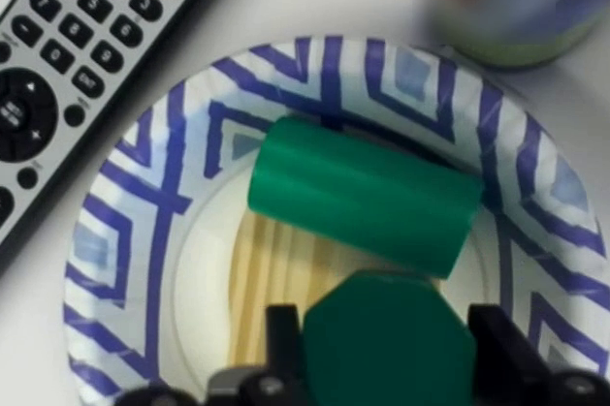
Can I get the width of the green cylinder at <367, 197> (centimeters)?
approximately 3.0 cm
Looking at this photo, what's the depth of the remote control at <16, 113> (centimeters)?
approximately 22.7 cm
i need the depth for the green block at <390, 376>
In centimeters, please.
approximately 16.1 cm
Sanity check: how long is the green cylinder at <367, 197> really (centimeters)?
approximately 6.2 cm
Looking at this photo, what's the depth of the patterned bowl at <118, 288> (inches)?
approximately 8.5 in
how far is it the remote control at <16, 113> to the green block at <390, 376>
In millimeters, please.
approximately 145 mm
